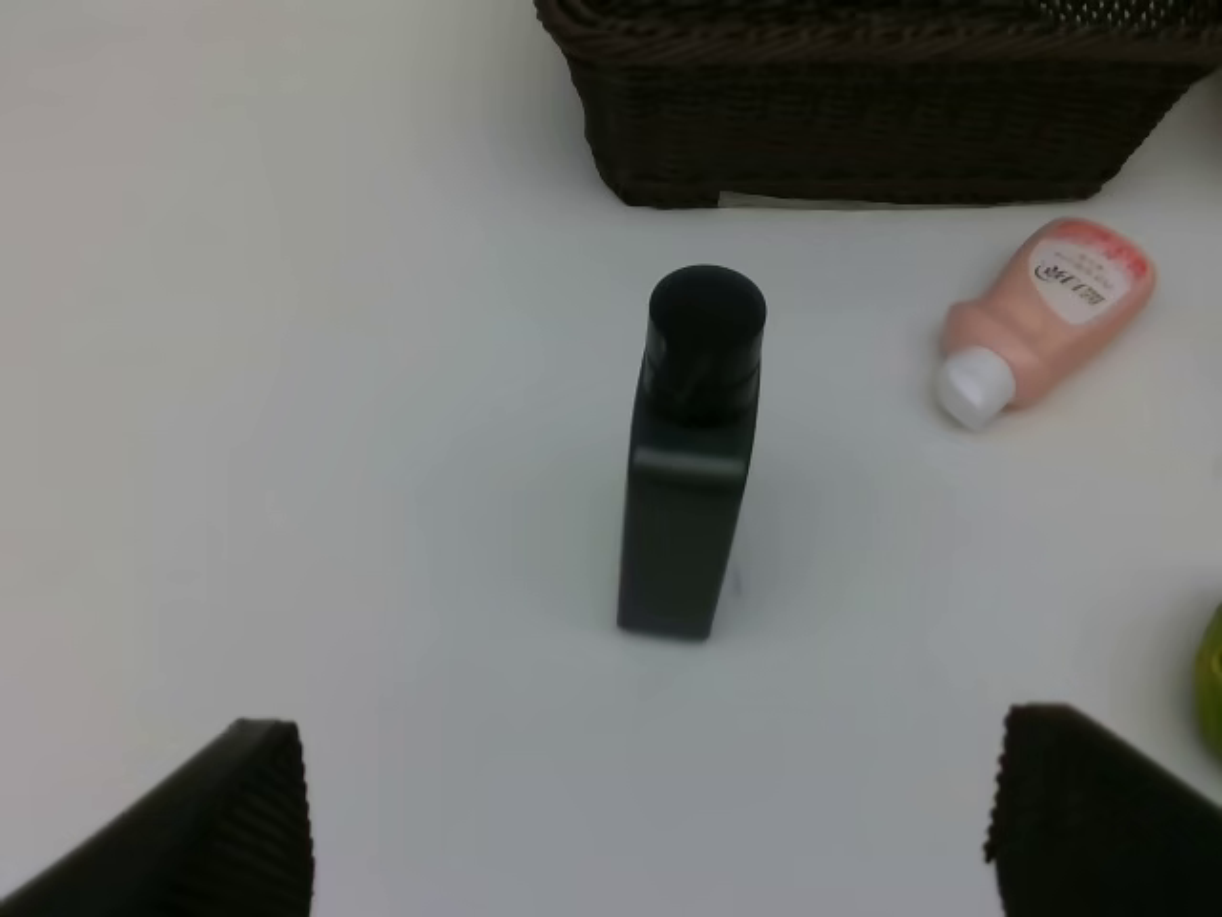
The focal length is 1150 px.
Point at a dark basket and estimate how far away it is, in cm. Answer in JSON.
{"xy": [860, 115], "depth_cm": 48.3}
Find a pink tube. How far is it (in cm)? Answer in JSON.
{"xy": [1049, 316], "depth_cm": 46.2}
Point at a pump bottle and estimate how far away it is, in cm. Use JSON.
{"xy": [692, 461], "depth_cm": 31.6}
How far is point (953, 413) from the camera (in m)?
0.457
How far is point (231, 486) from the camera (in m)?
0.432
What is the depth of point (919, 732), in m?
0.387
